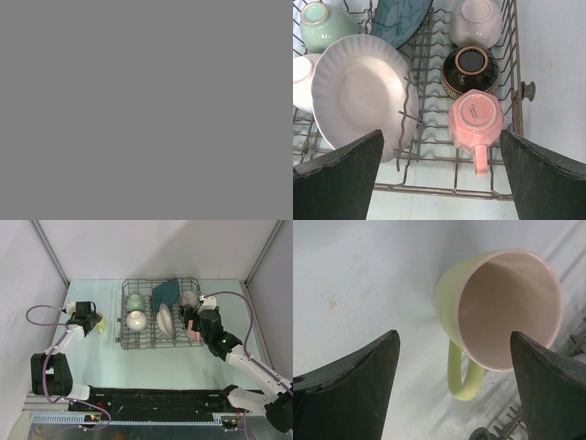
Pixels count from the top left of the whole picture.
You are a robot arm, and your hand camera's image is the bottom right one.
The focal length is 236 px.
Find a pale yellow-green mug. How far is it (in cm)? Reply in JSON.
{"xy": [502, 314], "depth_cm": 21.0}
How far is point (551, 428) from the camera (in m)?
0.09
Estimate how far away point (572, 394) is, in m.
0.07
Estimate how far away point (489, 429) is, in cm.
28.0
